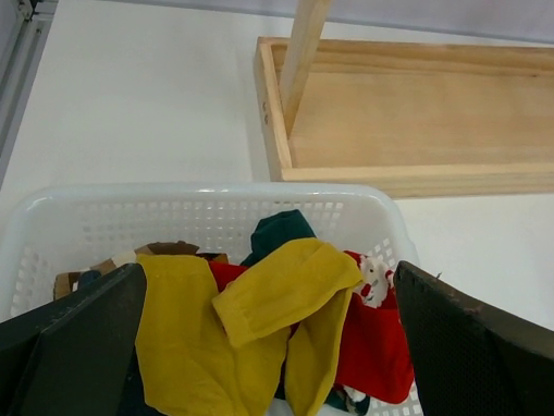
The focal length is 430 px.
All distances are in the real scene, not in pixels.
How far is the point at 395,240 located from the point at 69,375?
33.7cm

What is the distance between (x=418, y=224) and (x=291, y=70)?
0.790ft

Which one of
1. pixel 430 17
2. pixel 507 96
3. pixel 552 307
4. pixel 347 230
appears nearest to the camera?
pixel 347 230

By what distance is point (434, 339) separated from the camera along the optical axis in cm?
11.4

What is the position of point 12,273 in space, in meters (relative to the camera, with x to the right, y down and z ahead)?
(-0.207, 0.051, 0.322)

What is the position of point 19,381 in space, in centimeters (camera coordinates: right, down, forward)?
(-4.7, 3.2, 7.5)

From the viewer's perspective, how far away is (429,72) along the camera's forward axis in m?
0.669

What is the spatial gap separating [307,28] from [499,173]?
0.295 m

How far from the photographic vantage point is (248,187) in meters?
0.392

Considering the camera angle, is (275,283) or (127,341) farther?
(275,283)

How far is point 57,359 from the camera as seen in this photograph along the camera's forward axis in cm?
8.8

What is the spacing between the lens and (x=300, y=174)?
0.476m

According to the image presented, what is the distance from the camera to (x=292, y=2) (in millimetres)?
714

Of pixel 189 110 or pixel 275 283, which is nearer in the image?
pixel 275 283

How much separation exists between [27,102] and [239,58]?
0.295m

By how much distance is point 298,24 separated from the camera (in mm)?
437

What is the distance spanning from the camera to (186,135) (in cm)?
54.2

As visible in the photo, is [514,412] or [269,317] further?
[269,317]

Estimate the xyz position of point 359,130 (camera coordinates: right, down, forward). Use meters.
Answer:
(0.113, -0.107, 0.590)

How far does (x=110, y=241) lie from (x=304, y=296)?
0.681 feet

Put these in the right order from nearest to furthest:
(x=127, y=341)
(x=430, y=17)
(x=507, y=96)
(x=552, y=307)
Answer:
(x=127, y=341)
(x=552, y=307)
(x=507, y=96)
(x=430, y=17)

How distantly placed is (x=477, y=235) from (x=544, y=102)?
304mm

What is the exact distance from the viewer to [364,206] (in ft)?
1.358
